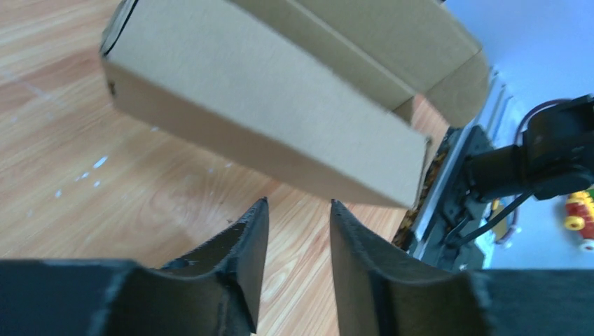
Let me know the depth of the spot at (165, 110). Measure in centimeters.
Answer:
It's roughly 15.3 centimeters from the lens.
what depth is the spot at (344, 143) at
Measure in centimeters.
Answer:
About 16.3 centimeters.
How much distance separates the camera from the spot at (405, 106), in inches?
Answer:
I'd say 9.3 inches.
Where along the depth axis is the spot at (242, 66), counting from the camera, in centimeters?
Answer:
I'd say 13.7 centimeters.
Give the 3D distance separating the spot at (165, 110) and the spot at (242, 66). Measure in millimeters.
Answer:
Estimated: 49 millimeters.
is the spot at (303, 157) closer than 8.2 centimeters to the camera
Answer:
no
